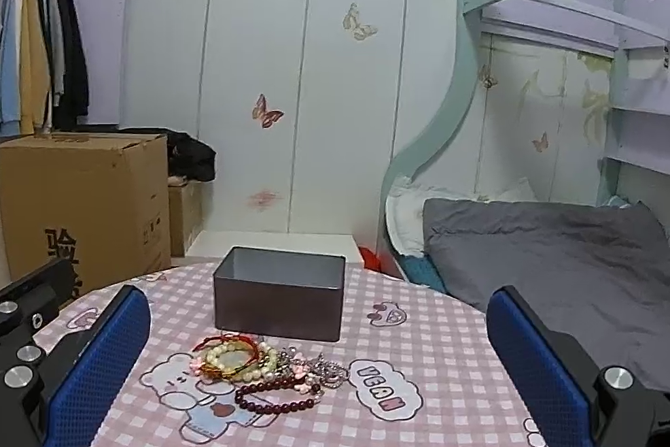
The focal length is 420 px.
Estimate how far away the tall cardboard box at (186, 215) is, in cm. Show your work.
Physical span: about 24.8 cm
Opposite edges: (186, 183), (186, 254)
Span in the image = 254 - 183 = 71 px
Distance = focal length * physical span / span in the image = 420 * 24.8 / 71 = 146.7 cm
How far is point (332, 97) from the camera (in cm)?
163.6
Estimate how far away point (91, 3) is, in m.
1.424
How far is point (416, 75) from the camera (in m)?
1.632
